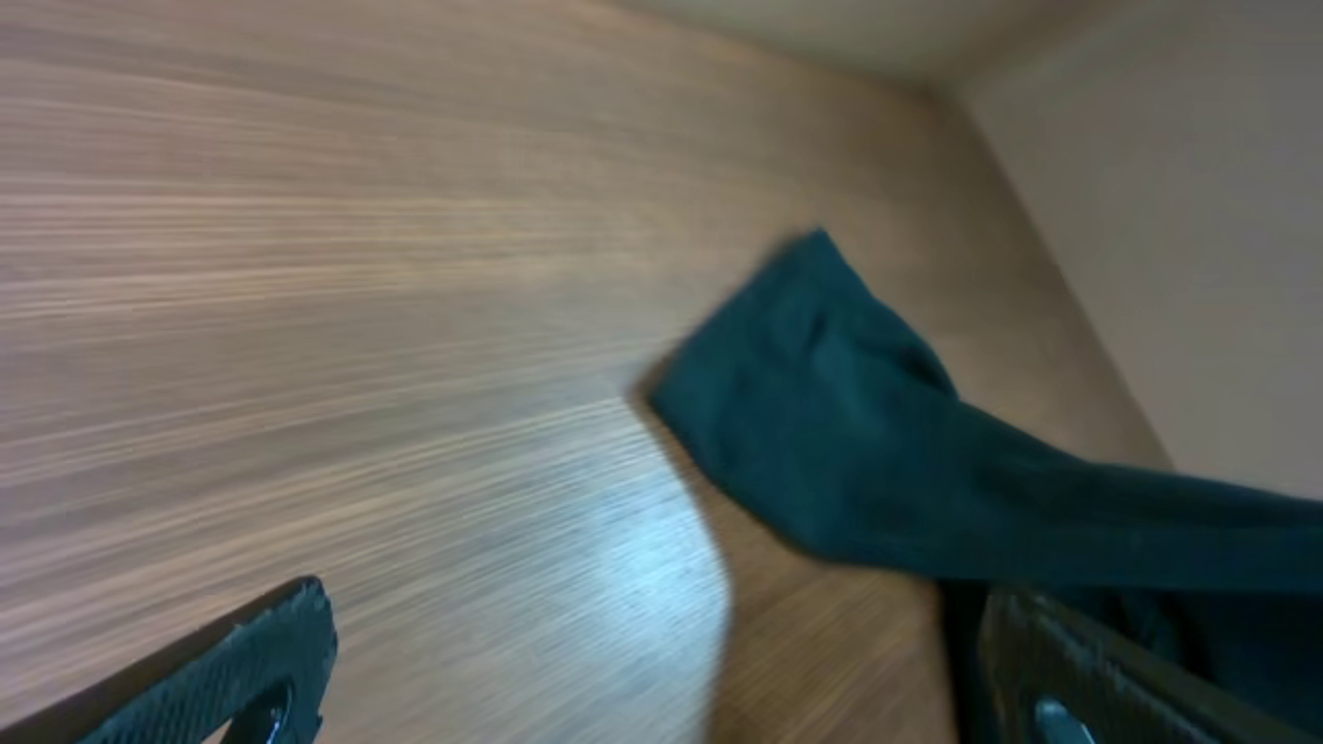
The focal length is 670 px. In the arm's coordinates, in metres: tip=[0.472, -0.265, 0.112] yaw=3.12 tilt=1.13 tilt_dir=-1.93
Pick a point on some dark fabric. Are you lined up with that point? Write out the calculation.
Dark fabric: at (819, 420)
Where the gripper would land if lowered vertically: (393, 695)
Offset right in the picture ≈ 0.185 m
Offset up in the picture ≈ 0.142 m
Picture right, in the arm's axes = (cos(yaw), sin(yaw)) = (cos(3.12), sin(3.12)) = (-1.000, 0.022)
Picture up, in the arm's axes = (-sin(yaw), cos(yaw)) = (-0.022, -1.000)
Move = offset right × picture right + offset up × picture up = 0.185 × (-1.000, 0.022) + 0.142 × (-0.022, -1.000) = (-0.188, -0.138) m
New position = tip + move = (0.472, -0.265) + (-0.188, -0.138) = (0.284, -0.403) m
Distance to move = √((-0.188)² + (-0.138)²) = 0.233 m
Lined up (within 0.02 m)? 0.233 ≥ 0.02, so no
